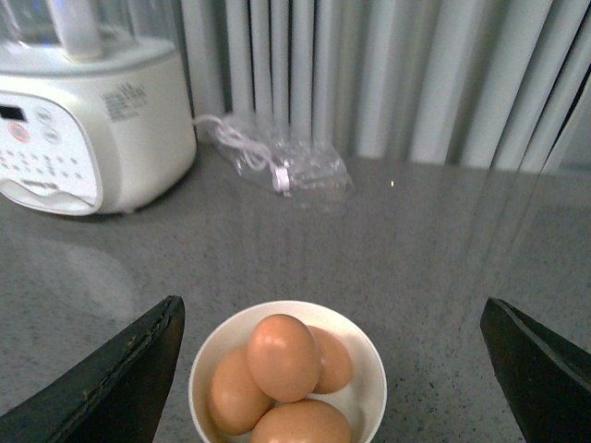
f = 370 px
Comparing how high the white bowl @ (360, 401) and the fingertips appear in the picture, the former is lower.
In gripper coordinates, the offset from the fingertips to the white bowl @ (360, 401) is 33 millimeters to the right, 145 millimeters down and 71 millimeters forward.
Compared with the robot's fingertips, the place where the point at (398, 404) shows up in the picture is lower.
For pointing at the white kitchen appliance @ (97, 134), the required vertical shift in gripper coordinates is down.
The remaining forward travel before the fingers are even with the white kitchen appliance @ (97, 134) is 278 millimeters.
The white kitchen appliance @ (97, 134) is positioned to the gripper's left.
